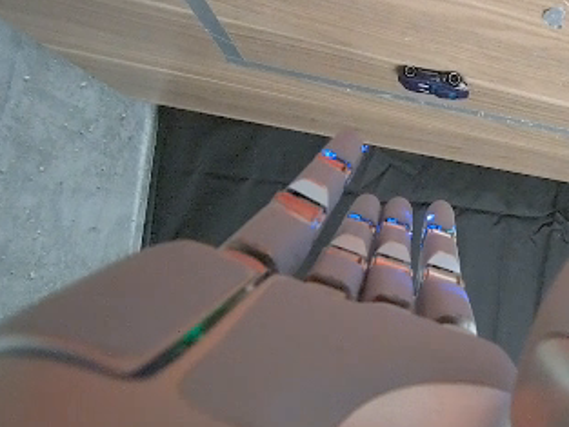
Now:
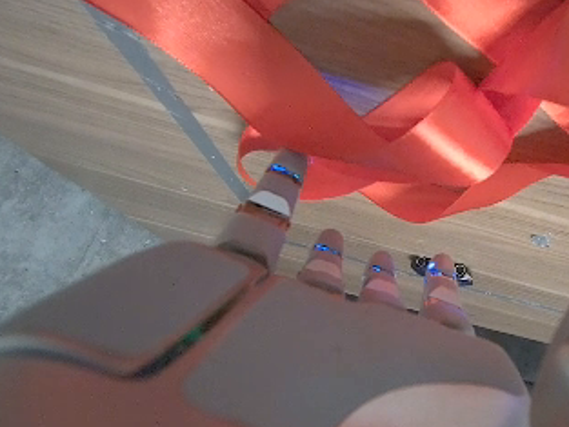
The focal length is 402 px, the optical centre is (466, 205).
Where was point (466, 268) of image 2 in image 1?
[460, 76]
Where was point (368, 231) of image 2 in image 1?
[344, 30]
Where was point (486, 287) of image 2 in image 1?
[479, 105]
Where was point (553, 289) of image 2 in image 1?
[556, 98]
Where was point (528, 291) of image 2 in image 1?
[525, 105]
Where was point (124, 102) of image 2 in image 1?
out of view
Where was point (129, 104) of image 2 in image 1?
out of view
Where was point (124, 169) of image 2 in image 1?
out of view
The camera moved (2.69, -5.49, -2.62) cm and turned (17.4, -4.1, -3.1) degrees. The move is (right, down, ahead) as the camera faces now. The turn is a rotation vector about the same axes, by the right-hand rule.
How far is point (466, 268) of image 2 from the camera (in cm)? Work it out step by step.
Same point in image 1: (460, 76)
Lens distortion: small, but non-square pixels can throw off triangulation
Depth by eye ≈ 43.4 cm
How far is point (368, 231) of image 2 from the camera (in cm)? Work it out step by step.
Same point in image 1: (344, 30)
Lens distortion: small, but non-square pixels can throw off triangulation
Depth by eye ≈ 39.8 cm
